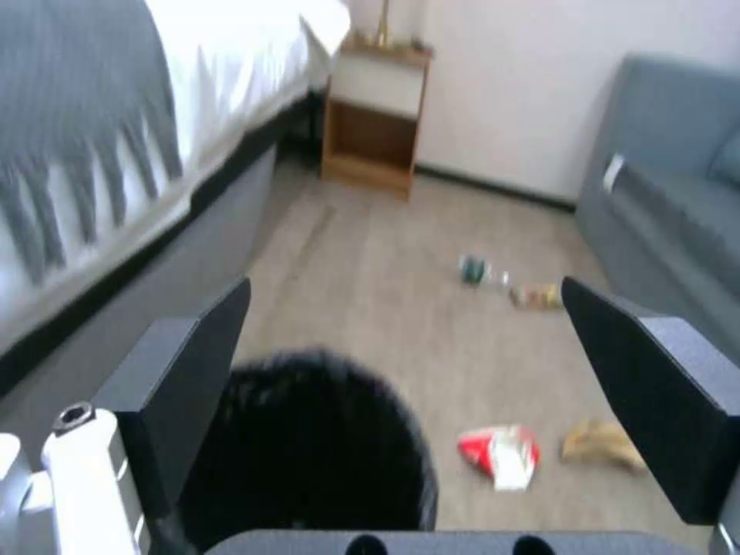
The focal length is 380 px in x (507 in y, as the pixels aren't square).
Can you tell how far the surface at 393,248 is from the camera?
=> Seen from the camera, the surface at 393,248 lies at a depth of 1.349 meters.
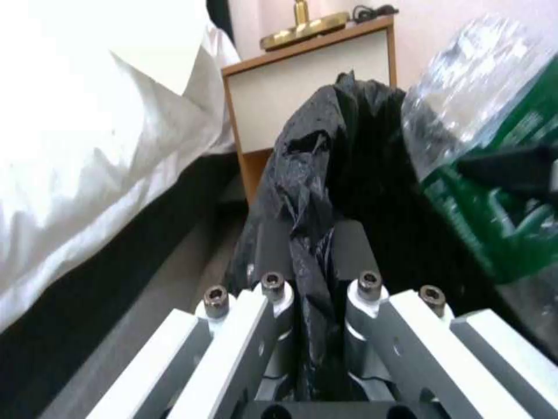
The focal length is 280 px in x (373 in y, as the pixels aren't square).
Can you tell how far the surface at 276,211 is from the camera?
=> Seen from the camera, the surface at 276,211 lies at a depth of 0.126 meters.
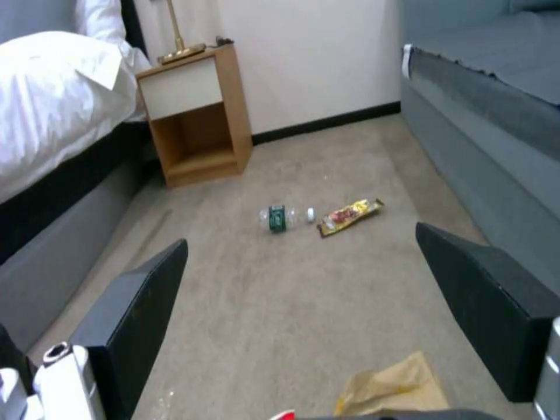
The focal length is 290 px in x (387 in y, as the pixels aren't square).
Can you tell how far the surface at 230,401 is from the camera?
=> Seen from the camera, the surface at 230,401 lies at a depth of 0.557 meters.
